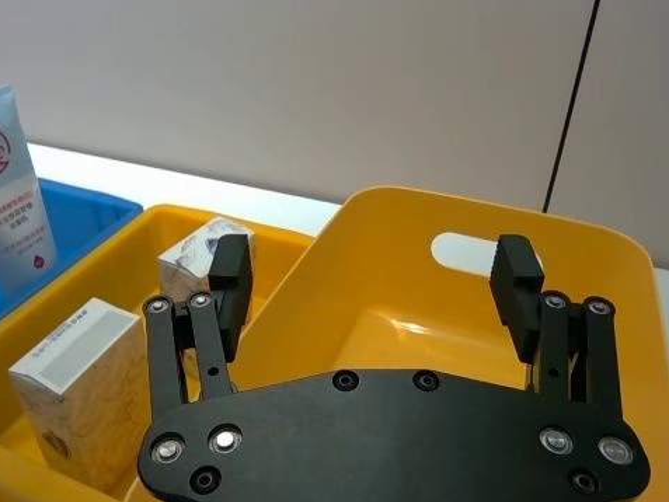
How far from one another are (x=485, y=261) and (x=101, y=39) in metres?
0.480

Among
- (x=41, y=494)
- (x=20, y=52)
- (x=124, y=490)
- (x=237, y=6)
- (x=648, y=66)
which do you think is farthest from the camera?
(x=20, y=52)

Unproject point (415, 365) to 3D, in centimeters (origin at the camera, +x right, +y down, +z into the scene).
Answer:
(6.2, 8.7, 42.3)

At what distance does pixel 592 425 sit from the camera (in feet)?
0.384

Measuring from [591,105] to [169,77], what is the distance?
0.426 metres

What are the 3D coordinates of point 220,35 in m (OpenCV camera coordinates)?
(-0.114, -0.217, 0.546)

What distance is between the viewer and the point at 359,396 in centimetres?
12.3

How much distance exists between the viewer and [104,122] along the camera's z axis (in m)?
0.666

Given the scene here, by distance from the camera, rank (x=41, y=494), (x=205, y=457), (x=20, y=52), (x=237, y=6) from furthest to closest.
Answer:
(x=20, y=52), (x=237, y=6), (x=41, y=494), (x=205, y=457)

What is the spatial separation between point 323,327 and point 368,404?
26.9 centimetres

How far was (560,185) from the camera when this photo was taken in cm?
48.9

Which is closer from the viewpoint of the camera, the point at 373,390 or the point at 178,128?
the point at 373,390

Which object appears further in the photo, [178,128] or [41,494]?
[178,128]

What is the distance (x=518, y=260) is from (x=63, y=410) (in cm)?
23.4

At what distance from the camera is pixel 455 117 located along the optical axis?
1.623 ft

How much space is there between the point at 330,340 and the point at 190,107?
338 mm

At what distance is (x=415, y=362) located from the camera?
1.395 ft

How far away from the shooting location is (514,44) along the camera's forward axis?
17.49 inches

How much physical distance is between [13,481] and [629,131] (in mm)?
483

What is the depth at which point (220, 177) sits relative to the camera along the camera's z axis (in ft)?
2.097

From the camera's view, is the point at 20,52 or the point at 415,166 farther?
the point at 20,52

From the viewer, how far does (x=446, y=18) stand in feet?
1.494

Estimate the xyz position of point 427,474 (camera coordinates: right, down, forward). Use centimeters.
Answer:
(1.8, 4.4, 10.9)
